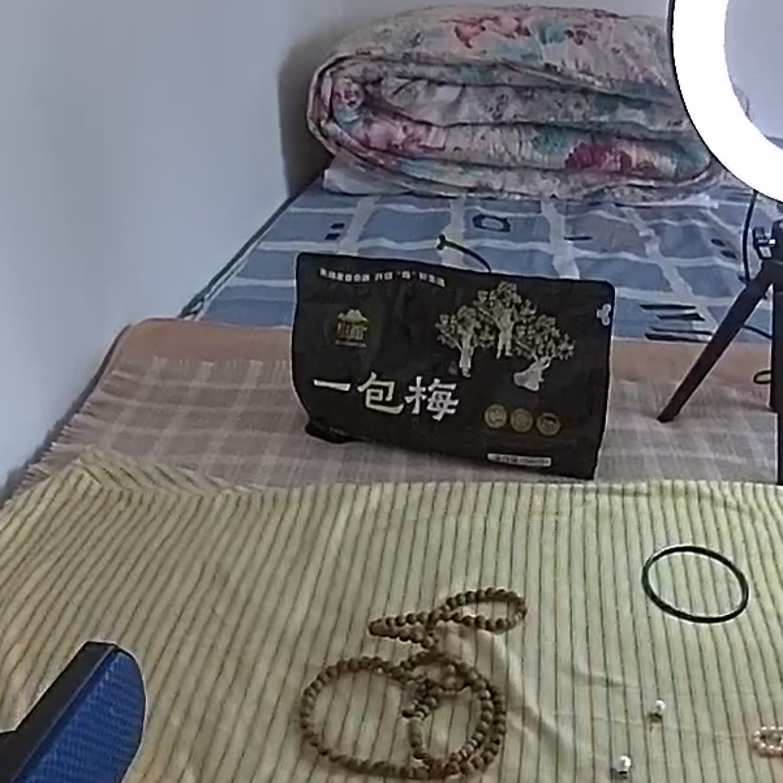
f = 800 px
**Question:** Estimate the black snack bag's real width, not how big it looks in the image. In centimetres, please.
**Answer:** 13.6 cm

**Question:** The cloth seen at x=441, y=97 is how far from the black snack bag seen at x=491, y=368, in centimetres?
**Answer:** 83.7 cm

**Question:** Length of the black snack bag (longest side), in centimetres?
**Answer:** 23.6 cm

**Question:** Which of the cloth seen at x=441, y=97 or the black snack bag is the shorter distance from the camera?
**Answer:** The black snack bag

